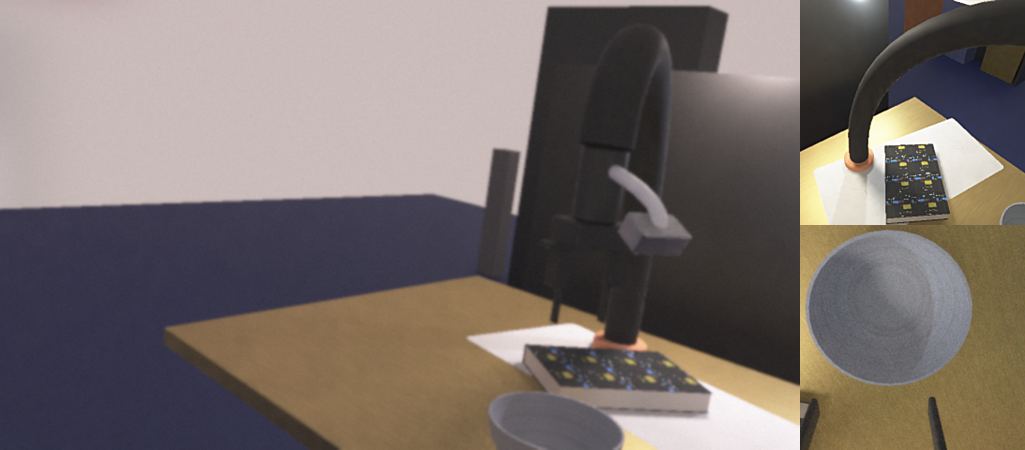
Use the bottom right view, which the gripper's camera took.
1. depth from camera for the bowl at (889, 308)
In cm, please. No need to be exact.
Looks like 30 cm.
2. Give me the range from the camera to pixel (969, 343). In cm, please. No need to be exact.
I'd say 33 cm.
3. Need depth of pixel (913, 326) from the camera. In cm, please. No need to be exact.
Somewhere near 31 cm.
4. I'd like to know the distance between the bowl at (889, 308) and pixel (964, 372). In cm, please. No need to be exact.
My estimate is 13 cm.
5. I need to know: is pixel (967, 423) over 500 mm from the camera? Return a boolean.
False
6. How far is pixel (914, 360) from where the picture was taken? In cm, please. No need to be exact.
I'd estimate 30 cm.
